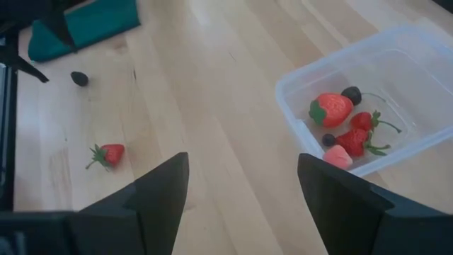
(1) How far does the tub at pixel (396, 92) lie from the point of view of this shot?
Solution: 300 mm
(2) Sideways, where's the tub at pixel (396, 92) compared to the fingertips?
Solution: right: 216 mm
